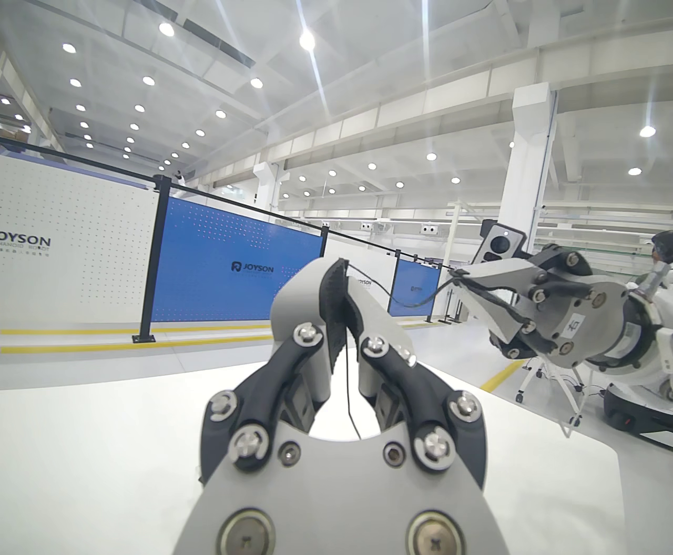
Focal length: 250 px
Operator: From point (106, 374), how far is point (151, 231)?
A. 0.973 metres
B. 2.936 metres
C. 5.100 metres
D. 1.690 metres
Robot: A. 0.973 metres
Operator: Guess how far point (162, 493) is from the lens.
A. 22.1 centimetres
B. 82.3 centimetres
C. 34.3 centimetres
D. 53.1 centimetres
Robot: A. 22.1 centimetres
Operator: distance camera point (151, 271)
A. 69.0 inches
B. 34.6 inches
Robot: A. 69.0 inches
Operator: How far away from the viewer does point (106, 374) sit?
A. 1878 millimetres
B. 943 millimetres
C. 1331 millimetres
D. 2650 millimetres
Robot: C. 1331 millimetres
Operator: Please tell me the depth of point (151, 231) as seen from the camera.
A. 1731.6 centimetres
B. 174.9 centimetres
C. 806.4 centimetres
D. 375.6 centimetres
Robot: B. 174.9 centimetres
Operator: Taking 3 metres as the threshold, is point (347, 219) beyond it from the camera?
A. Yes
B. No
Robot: A. Yes
